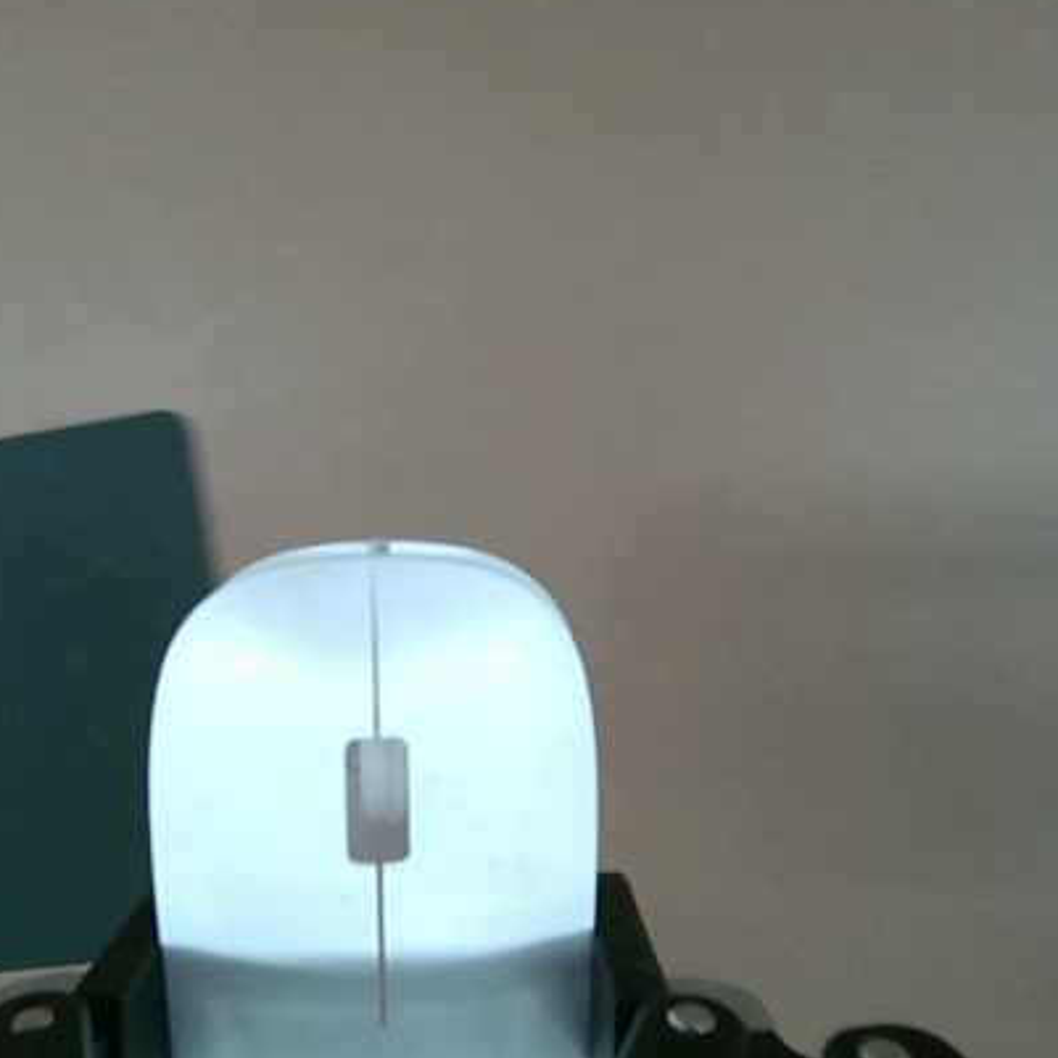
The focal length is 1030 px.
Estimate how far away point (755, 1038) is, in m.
0.11
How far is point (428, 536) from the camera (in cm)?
37.2
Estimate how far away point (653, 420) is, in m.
0.36
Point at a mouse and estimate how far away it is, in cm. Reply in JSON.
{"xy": [373, 761], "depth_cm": 12.1}
